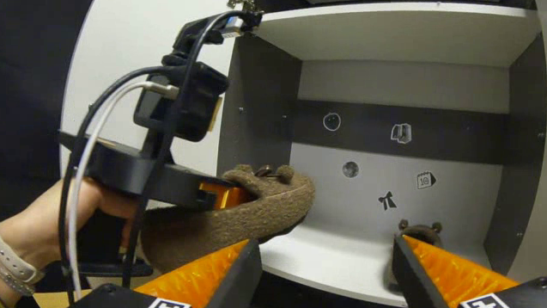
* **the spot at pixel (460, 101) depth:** 469 millimetres
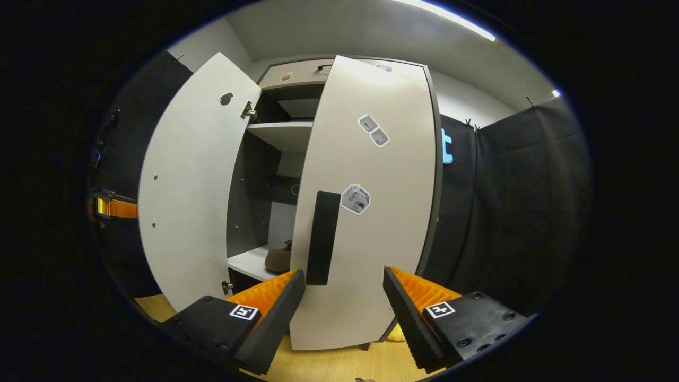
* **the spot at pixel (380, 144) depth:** 311 millimetres
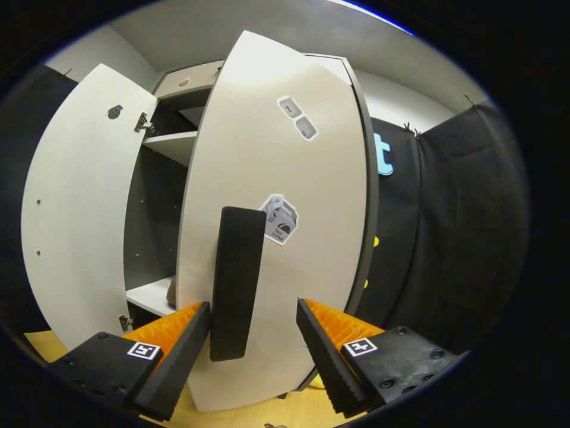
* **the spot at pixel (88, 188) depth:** 207 millimetres
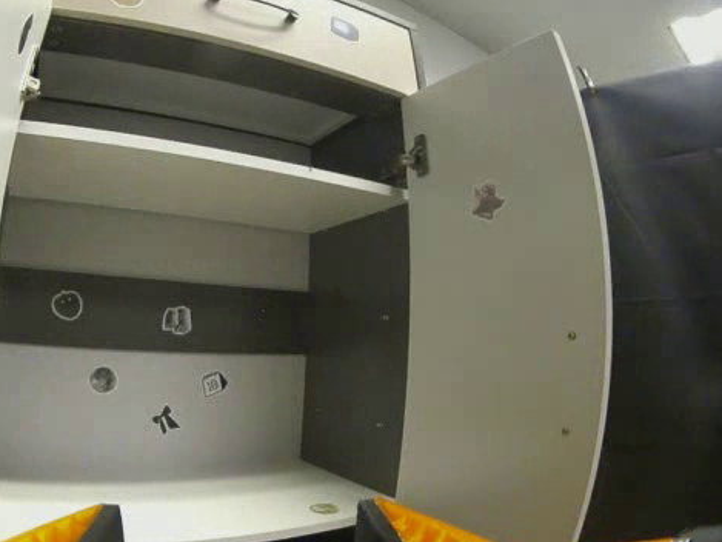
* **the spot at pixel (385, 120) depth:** 701 millimetres
